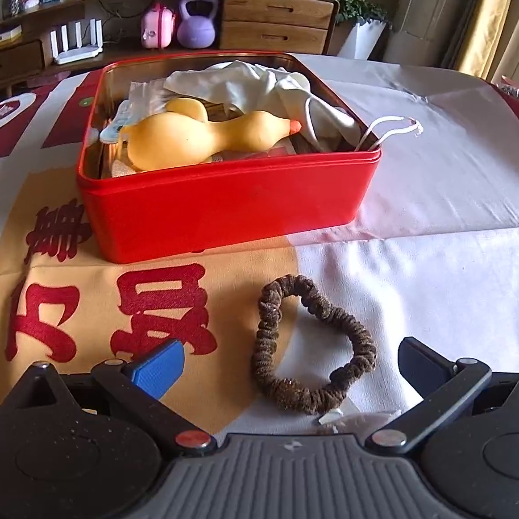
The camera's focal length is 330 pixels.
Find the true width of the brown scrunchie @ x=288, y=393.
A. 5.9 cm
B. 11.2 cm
A
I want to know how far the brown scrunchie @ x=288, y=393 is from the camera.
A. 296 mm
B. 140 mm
B
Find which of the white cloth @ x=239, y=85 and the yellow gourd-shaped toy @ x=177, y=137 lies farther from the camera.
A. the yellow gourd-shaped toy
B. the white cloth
B
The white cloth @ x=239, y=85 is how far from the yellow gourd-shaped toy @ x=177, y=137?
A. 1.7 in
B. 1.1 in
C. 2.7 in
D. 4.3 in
C
